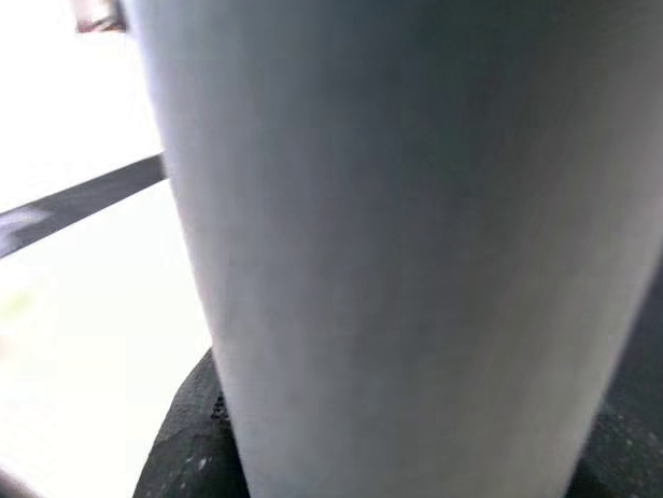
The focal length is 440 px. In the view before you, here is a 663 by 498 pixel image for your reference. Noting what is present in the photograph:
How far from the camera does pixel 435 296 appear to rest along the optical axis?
0.045 m

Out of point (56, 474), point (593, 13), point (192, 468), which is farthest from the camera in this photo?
point (56, 474)

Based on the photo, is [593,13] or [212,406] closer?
[593,13]

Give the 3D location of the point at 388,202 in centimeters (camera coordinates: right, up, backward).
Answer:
(0.5, 0.4, -4.0)

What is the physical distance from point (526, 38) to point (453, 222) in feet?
0.053

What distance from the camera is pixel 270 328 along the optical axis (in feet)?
0.166

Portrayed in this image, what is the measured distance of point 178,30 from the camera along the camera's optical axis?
0.037m

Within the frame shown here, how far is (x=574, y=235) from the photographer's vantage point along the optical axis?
4.3cm

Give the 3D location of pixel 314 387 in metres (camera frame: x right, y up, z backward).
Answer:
(-0.002, -0.017, -0.053)

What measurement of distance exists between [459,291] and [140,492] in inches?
1.96

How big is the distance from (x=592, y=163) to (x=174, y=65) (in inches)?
1.56

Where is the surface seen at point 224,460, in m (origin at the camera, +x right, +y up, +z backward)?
(-0.015, -0.030, -0.063)

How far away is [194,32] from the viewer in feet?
0.121

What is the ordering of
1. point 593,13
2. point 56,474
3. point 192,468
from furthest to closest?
point 56,474 > point 192,468 > point 593,13

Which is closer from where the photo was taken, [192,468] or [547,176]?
[547,176]

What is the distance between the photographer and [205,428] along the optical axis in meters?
0.064

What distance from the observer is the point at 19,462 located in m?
0.212

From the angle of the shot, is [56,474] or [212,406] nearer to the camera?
[212,406]

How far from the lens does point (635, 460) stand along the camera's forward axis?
2.32 inches

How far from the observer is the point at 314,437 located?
0.188ft
